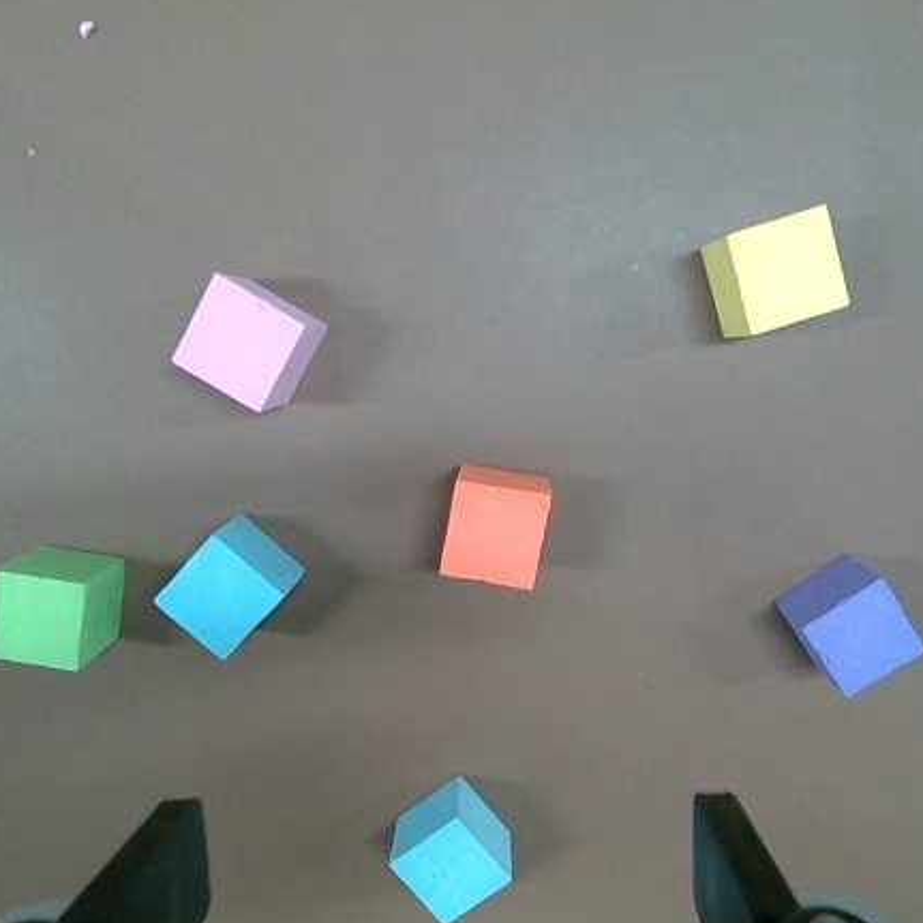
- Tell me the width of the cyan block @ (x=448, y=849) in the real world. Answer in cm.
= 8.0
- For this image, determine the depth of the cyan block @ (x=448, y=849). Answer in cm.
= 56.1
